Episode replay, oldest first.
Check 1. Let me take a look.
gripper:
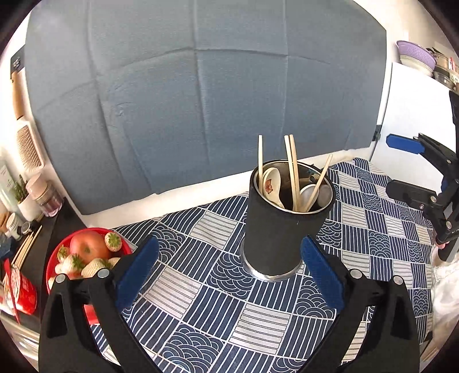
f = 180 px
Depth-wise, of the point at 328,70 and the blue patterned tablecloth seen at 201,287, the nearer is the blue patterned tablecloth seen at 201,287.
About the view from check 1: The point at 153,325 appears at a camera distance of 19 cm.
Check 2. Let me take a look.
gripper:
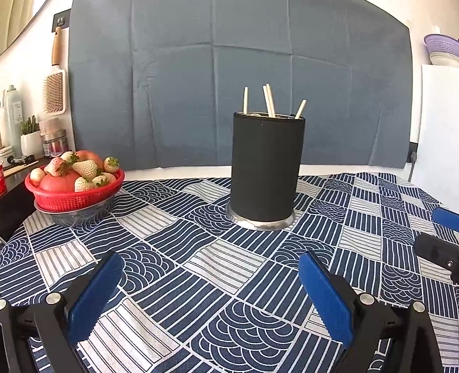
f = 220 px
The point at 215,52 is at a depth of 45 cm.
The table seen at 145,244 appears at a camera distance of 27 cm.
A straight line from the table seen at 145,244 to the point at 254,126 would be 21 cm long.
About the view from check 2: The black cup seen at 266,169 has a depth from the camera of 29 cm.
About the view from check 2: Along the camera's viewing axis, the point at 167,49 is 43 cm out.
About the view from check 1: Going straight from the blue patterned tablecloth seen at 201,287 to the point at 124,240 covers 15 cm.
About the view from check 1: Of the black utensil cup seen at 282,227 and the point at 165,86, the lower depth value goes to the black utensil cup seen at 282,227.
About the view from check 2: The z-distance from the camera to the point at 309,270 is 10 cm.
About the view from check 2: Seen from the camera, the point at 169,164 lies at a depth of 55 cm.
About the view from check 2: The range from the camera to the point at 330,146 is 61 cm.
